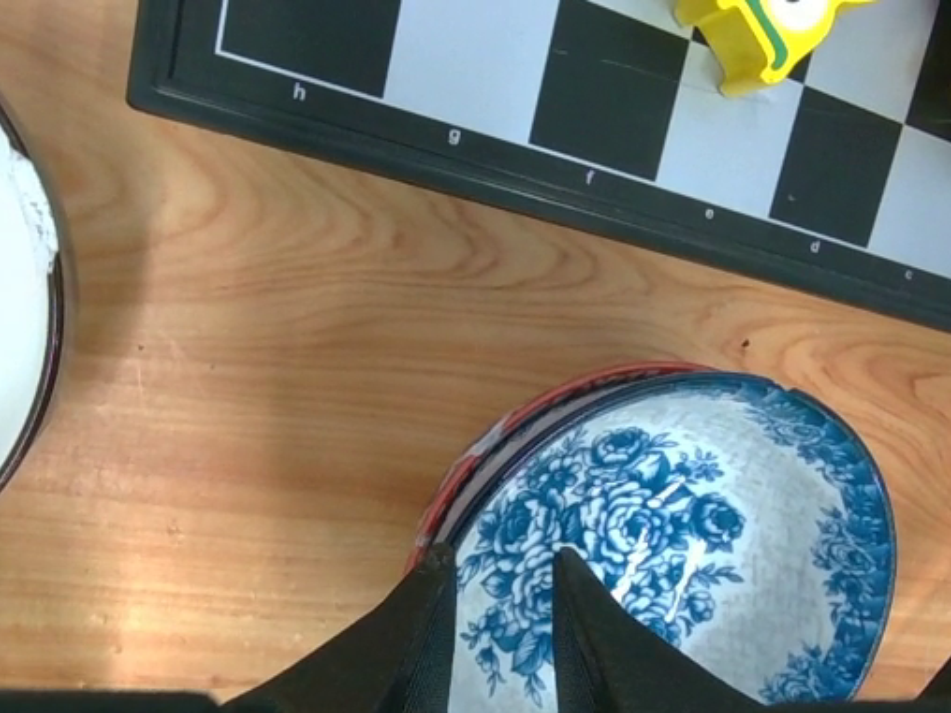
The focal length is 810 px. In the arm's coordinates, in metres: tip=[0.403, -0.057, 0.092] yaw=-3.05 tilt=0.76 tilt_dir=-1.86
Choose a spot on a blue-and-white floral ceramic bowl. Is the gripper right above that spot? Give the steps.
Blue-and-white floral ceramic bowl: at (717, 543)
Going straight down, the gripper lands at: (409, 473)
Error right in the picture ≈ 0.080 m
Error up in the picture ≈ -0.017 m
Picture right, in the arm's axes = (cos(yaw), sin(yaw)) = (cos(-3.05), sin(-3.05)) = (-0.996, -0.091)
Picture up, in the arm's axes = (-sin(yaw), cos(yaw)) = (0.091, -0.996)
Move = error right × picture right + error up × picture up = 0.080 × (-0.996, -0.091) + (-0.017) × (0.091, -0.996) = (-0.081, 0.010) m
Goal = tip + move = (0.403, -0.057) + (-0.081, 0.010) = (0.322, -0.047) m
Distance to move = √((-0.081)² + 0.010²) = 0.082 m
Lined up (within 0.02 m)? 0.082 ≥ 0.02, so no
